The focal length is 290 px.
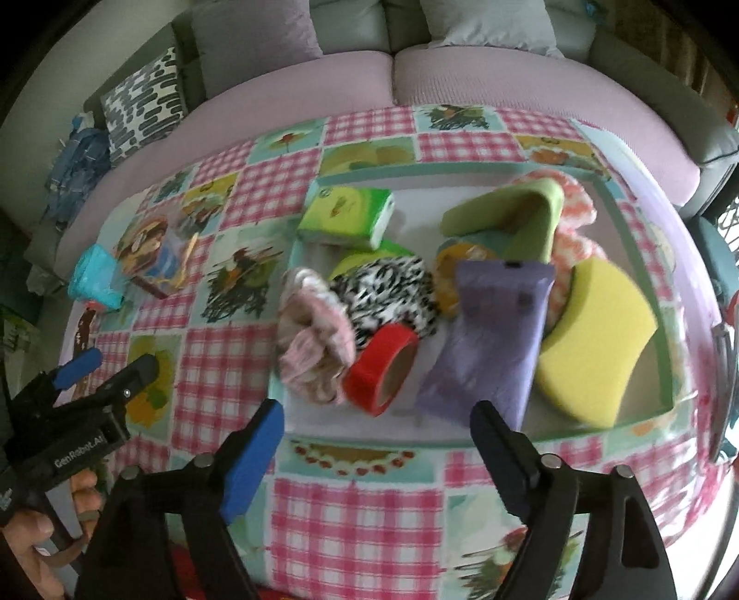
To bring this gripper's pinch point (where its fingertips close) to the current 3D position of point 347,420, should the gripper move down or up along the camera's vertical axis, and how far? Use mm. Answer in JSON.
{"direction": "down", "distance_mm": 29}

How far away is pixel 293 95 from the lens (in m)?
0.43

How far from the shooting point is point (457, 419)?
0.491ft

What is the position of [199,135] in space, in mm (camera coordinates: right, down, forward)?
(-418, -452, 467)

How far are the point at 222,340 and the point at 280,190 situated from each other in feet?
0.61

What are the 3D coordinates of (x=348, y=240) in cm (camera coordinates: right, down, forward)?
(-1.9, -6.1, 19.8)

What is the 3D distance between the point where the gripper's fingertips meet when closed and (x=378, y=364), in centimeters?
2.2

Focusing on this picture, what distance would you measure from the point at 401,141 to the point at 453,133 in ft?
0.22

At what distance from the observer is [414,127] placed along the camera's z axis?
30.1 centimetres

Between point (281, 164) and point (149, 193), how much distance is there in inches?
13.85

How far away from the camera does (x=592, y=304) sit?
13.1 cm

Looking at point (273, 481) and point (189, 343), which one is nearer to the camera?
point (273, 481)

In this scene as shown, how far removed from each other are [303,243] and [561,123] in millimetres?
406

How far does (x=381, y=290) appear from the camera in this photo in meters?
0.17

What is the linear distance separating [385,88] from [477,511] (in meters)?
0.67

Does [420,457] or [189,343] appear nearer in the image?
[420,457]

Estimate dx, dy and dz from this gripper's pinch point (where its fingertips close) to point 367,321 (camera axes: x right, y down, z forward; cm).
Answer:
(-0.5, -3.9, 3.2)

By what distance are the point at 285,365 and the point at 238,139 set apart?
0.49 metres

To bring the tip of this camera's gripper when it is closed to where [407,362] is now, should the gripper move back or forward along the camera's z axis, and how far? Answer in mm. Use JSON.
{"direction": "forward", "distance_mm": 49}

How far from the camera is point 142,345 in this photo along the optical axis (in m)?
0.26

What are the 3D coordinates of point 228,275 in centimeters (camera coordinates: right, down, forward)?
(-15.1, -5.2, 26.2)

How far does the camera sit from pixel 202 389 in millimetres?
221

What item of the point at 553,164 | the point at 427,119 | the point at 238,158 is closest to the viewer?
the point at 553,164

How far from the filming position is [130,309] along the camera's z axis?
0.29 metres

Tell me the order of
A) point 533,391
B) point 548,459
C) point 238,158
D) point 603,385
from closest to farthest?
1. point 548,459
2. point 603,385
3. point 533,391
4. point 238,158

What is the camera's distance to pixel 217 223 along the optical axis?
0.986 feet

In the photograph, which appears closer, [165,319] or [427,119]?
[165,319]
